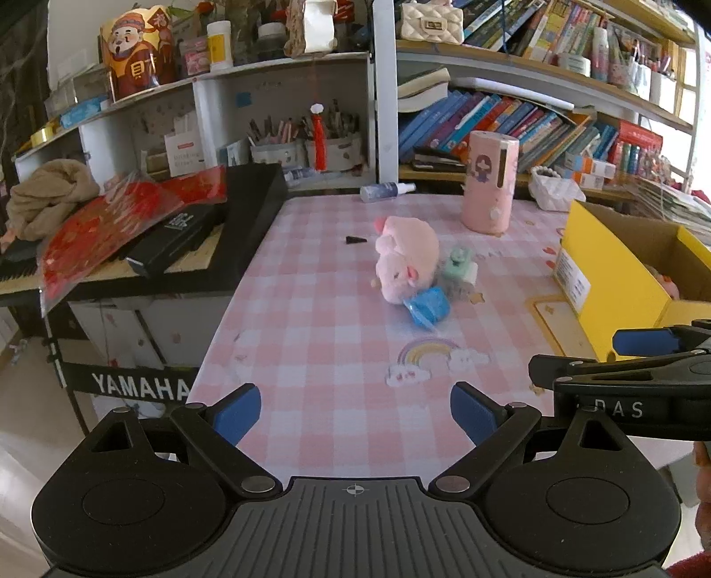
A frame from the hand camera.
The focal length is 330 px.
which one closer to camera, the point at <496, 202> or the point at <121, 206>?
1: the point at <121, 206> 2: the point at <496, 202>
2

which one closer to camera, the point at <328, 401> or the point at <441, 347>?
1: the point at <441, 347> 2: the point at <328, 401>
2

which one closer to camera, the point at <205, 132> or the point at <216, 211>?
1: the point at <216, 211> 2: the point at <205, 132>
1

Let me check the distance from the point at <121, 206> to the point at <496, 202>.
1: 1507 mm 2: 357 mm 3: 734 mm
3

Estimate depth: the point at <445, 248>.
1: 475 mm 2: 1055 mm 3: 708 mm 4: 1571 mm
1

